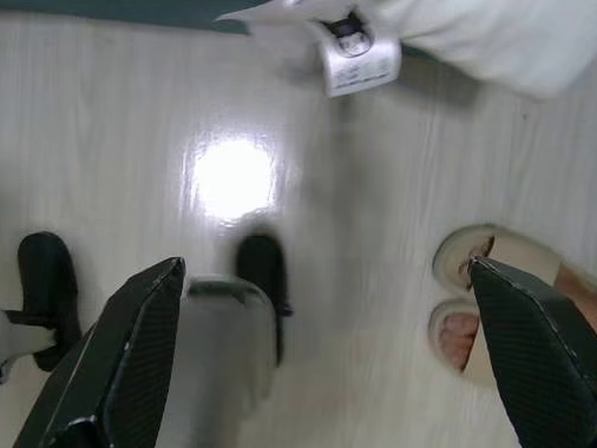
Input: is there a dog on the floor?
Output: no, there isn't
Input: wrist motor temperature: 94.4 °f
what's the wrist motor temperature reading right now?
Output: the wrist motor is reading 94.4 °f.
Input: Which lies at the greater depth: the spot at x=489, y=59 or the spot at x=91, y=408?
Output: The more distant is the spot at x=489, y=59.
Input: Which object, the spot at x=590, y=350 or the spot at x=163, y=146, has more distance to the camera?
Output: I'd go with the spot at x=163, y=146.
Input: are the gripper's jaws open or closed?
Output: the jaws are wide open.
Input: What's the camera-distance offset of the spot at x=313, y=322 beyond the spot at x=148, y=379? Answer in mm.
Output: Roughly 579 millimetres.
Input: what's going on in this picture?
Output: a gripper's two dark jaws point down at a pale, shiny floor, with people's feet in dark shoes and beige slippers around it and some white fabric with a tag at the top.
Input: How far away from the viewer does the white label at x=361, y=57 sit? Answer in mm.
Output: Estimated at 278 millimetres.
